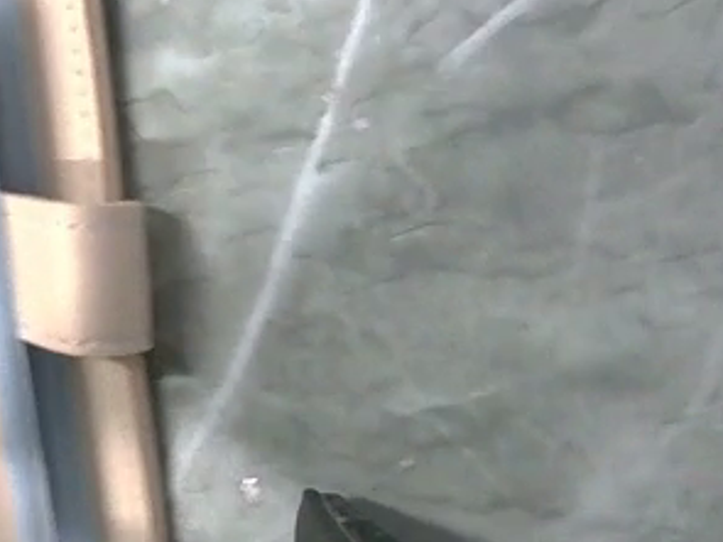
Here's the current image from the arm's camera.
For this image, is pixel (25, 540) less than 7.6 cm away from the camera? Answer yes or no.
no
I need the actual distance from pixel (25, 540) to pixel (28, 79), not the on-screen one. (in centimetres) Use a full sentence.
A string stretched from pixel (25, 540) to pixel (28, 79) would measure 7.0 cm.
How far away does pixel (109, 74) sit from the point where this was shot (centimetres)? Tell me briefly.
The camera's distance to pixel (109, 74) comes out to 15.4 cm.
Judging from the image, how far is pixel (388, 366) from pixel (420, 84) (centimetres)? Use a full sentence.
A string stretched from pixel (388, 366) to pixel (420, 84) would measure 3.6 cm.
